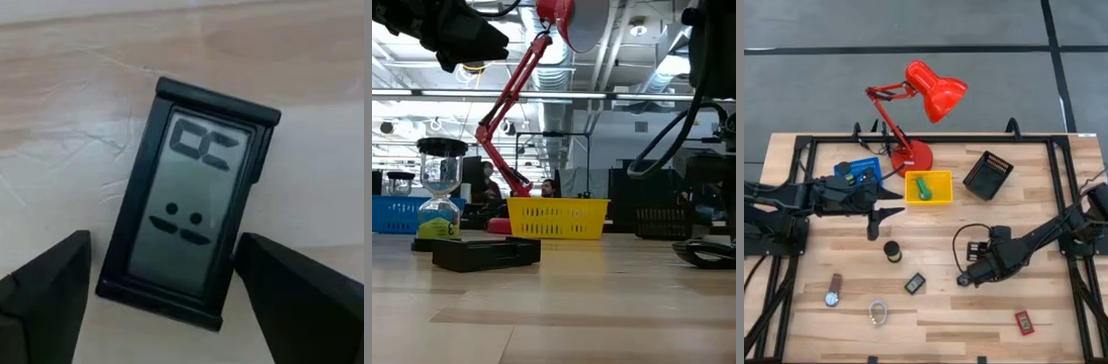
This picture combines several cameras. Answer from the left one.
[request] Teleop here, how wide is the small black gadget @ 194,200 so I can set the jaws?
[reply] Just about 33 mm.
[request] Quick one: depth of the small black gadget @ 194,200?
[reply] Roughly 100 mm.
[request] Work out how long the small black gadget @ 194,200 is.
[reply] Roughly 63 mm.
